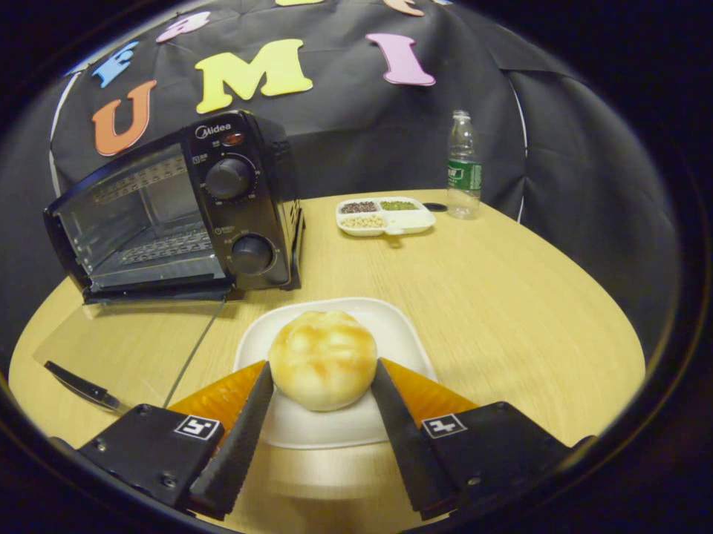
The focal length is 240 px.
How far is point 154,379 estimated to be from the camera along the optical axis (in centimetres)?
13.7

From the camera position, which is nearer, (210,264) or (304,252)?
(210,264)

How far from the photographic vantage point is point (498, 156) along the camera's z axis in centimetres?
63.9

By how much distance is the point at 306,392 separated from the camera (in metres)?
0.106

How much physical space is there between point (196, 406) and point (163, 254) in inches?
12.02

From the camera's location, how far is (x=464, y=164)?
334mm

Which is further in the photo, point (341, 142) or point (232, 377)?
point (341, 142)

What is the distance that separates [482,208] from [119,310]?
71.0cm

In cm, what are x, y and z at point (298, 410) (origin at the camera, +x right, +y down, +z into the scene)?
(-3.2, 10.3, 12.1)

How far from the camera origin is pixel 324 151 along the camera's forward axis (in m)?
0.588

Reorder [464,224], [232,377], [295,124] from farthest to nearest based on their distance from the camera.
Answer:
1. [295,124]
2. [464,224]
3. [232,377]

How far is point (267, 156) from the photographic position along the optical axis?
0.547 ft

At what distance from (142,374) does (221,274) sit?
157 millimetres

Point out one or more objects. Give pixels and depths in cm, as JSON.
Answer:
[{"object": "oven", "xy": [171, 215], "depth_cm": 34.6}, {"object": "bun", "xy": [322, 369], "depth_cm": 11.2}]

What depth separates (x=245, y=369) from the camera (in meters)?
0.116

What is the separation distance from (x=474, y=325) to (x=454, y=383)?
0.232 feet

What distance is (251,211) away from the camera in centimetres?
18.0

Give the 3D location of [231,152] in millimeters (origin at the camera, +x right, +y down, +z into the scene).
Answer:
(-92, -103, 144)
